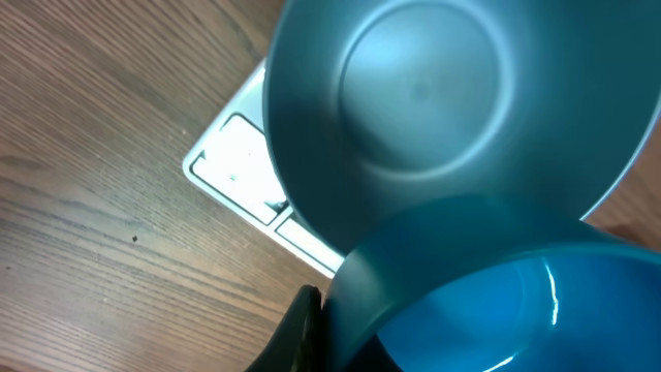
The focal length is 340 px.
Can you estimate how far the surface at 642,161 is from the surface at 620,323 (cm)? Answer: Approximately 26.7 centimeters.
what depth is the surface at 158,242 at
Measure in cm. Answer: 25.7 centimeters.
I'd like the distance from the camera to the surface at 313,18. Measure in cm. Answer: Depth: 14.0 centimeters.
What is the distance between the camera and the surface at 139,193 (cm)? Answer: About 24.0 centimeters.
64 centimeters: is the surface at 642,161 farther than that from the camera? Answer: Nope.
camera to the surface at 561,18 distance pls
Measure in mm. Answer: Roughly 156 millimeters from the viewpoint.
